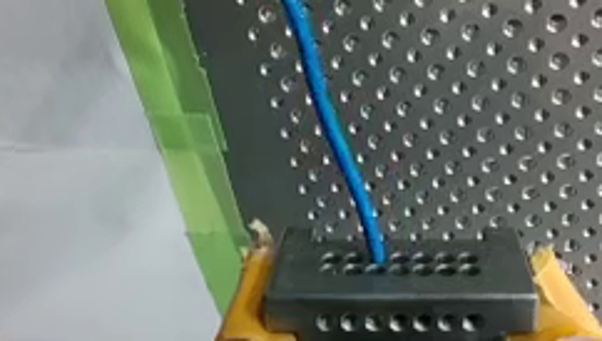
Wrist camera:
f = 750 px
Please tell me the depth of the spot at x=217, y=282 as seen from the camera. Report lengths in metres. Round it. Return JSON.

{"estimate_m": 0.52}

Depth reading at the grey connector @ x=399, y=277? Report lengths in metres. Round it. Return JSON.

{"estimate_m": 0.11}

How much distance separates the camera from the spot at x=160, y=172? Report lengths in metres. Round it. Return JSON.

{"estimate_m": 0.47}

is the spot at x=481, y=207 nearer to camera compared to the spot at x=339, y=299
Return JSON.

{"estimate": false}

How far does the spot at x=598, y=51 lie from the point of view of this shot? Report lengths in metres. Round it. Return JSON.

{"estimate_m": 0.35}

